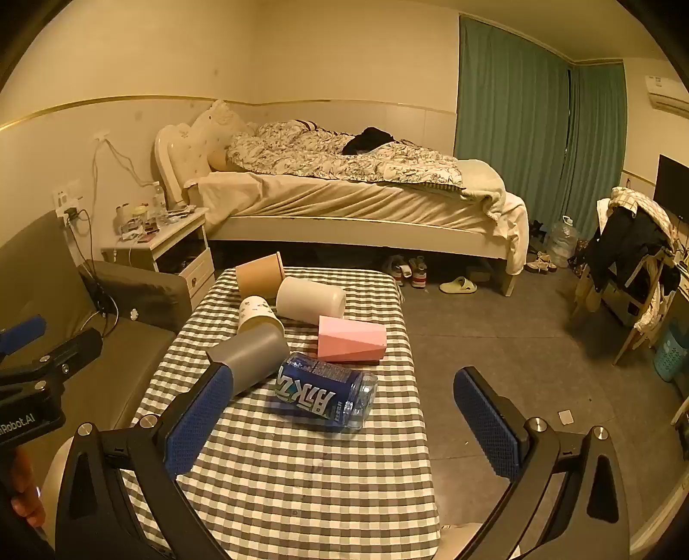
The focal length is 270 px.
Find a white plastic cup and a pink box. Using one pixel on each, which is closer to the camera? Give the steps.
White plastic cup: pixel (302, 300), depth ≈ 41.8 cm
Pink box: pixel (343, 339), depth ≈ 35.3 cm
Depths: 35.3 < 41.8
Closer to the camera: pink box
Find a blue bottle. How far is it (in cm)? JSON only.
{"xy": [338, 393], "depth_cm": 26.7}
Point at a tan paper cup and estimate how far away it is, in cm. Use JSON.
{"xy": [259, 277], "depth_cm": 45.6}
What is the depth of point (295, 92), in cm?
211.6
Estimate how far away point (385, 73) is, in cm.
194.5
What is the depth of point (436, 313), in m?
1.308
